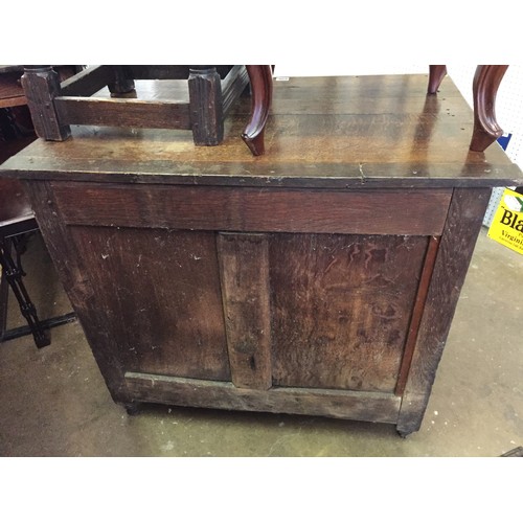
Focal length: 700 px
Ranking the horizontal wooden rail at pixel x=264, y=398 and the wooden plank at pixel x=256, y=207 by distance from the camera, which comes out farther?
The horizontal wooden rail, I'd say.
Could you estimate how far the dark oak timber at pixel x=441, y=301 is from the camera, in m?
1.77 meters, roughly.
Can you estimate how far the wooden plank at pixel x=256, y=207 is from the horizontal wooden rail at pixel x=264, y=398, in m?
My estimate is 0.68 meters.
I need to know which is nearer the camera, the point at x=346, y=183 or the point at x=223, y=331.
It looks like the point at x=346, y=183 is nearer.
